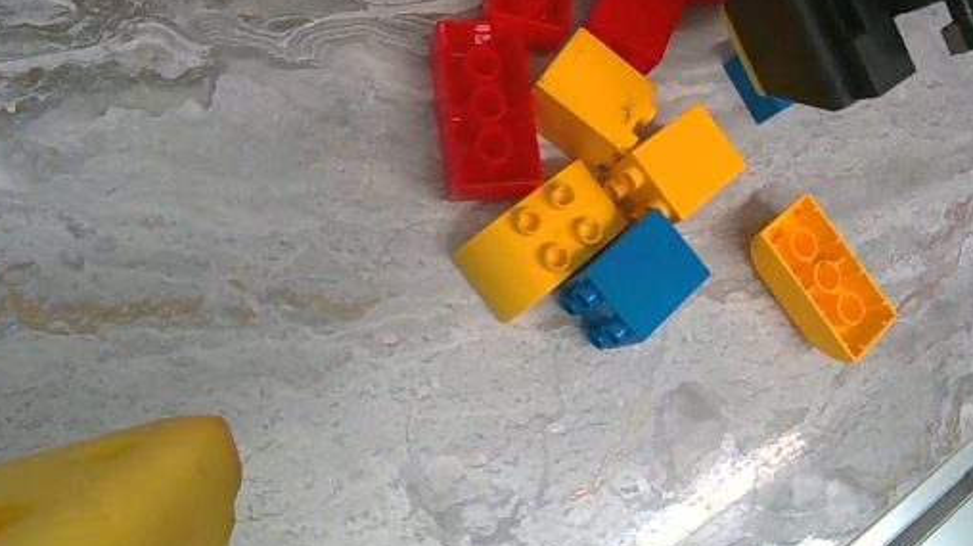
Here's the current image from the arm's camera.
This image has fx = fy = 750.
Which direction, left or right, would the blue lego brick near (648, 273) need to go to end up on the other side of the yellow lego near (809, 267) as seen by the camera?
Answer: Right
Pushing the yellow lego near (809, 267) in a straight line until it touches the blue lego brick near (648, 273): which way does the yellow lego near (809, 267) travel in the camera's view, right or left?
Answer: Left
